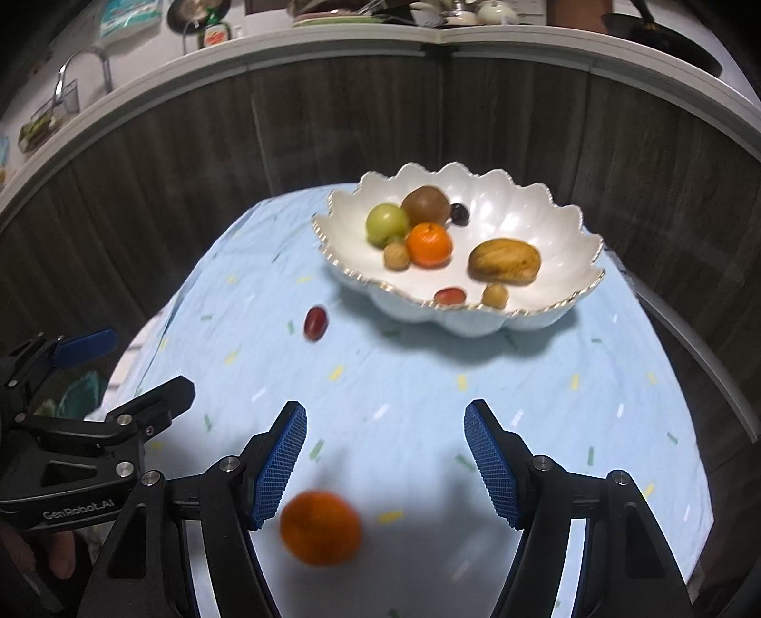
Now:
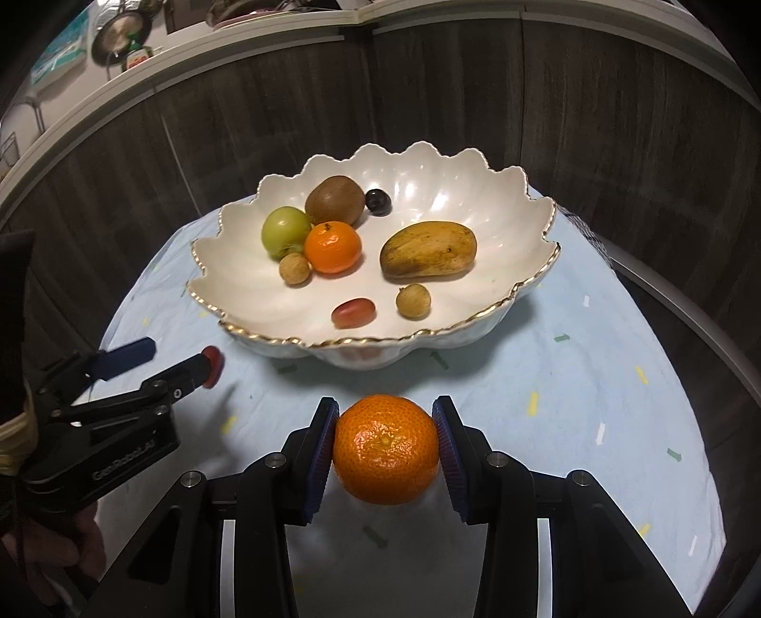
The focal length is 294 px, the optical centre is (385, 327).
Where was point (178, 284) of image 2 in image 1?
[266, 252]
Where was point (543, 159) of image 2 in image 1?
[591, 198]
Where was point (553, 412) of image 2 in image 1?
[589, 390]
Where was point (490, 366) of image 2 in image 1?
[546, 351]
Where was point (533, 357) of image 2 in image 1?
[576, 350]
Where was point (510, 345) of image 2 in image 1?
[560, 339]
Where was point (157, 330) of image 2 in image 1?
[246, 289]
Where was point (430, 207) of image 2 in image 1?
[500, 225]
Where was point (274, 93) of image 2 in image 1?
[358, 94]
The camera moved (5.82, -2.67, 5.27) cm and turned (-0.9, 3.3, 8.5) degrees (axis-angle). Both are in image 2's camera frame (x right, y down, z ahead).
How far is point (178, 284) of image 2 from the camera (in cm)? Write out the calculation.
Same point in image 1: (266, 252)
Lens distortion: too large to triangulate
Depth by eye: about 27.3 cm
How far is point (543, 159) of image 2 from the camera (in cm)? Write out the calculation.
Same point in image 1: (591, 198)
Lens distortion: too large to triangulate
Depth by eye: about 33.4 cm
